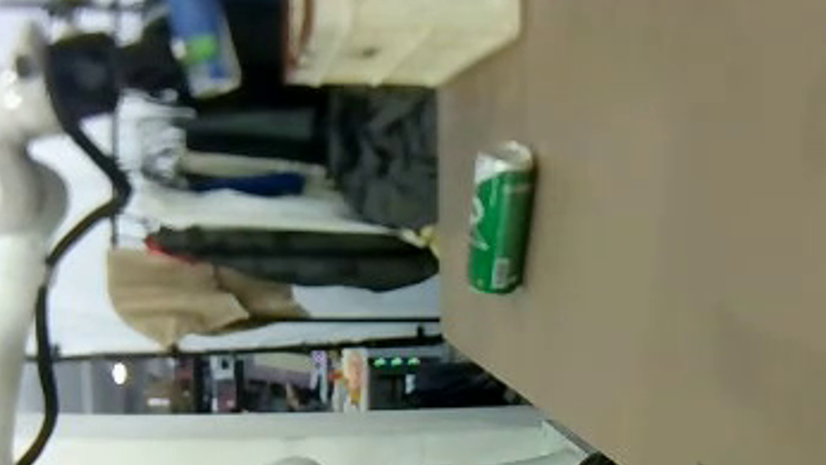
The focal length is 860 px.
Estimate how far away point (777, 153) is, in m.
0.40
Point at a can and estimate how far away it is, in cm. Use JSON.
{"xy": [507, 168], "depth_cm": 75.6}
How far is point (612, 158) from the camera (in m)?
0.61
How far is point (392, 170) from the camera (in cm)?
198.7
